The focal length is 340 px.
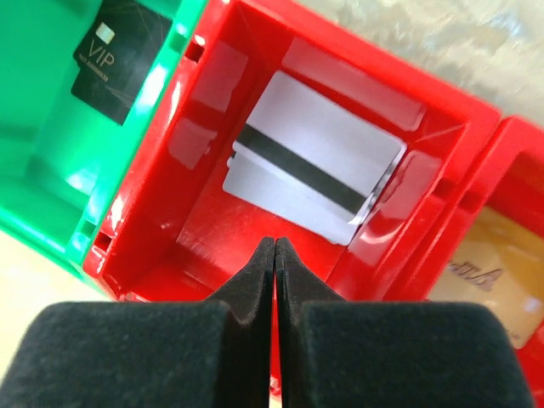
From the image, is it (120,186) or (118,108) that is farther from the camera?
(118,108)

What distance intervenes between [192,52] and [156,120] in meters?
0.031

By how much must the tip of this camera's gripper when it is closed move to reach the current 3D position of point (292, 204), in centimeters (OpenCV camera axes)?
(1.0, -1.8, 5.5)

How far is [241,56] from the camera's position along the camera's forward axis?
16.3 cm

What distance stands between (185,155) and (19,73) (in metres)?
0.128

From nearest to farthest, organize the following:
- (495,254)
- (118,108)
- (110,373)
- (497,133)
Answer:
(110,373), (497,133), (495,254), (118,108)

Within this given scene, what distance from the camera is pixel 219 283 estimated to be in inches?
8.75

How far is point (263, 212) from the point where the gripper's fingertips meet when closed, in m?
0.064

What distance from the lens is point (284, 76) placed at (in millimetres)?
196

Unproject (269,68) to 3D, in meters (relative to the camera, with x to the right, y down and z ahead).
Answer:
(-0.005, -0.082, 0.194)

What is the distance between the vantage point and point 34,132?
0.734 ft

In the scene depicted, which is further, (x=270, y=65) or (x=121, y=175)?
(x=270, y=65)

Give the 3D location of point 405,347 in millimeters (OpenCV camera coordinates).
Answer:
(12, 13, 32)

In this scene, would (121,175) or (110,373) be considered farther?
(121,175)

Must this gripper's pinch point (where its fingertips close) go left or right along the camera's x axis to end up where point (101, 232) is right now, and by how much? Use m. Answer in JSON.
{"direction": "left", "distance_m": 0.077}

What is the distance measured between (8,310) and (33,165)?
11.3cm

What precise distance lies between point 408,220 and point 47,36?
23.1cm

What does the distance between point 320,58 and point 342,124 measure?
0.058 metres

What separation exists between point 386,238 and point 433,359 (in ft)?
0.413

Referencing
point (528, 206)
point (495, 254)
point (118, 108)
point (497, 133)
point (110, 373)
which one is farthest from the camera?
point (118, 108)

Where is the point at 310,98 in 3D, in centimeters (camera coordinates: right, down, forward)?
(1.9, -6.5, 19.6)

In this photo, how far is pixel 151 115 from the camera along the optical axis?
137 mm

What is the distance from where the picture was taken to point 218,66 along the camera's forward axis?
0.484ft

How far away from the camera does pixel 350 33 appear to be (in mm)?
129

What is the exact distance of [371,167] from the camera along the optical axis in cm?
19.6

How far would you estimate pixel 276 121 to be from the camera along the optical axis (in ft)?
0.656

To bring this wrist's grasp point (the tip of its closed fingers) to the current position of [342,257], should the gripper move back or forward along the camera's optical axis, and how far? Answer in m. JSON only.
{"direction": "forward", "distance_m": 0.053}
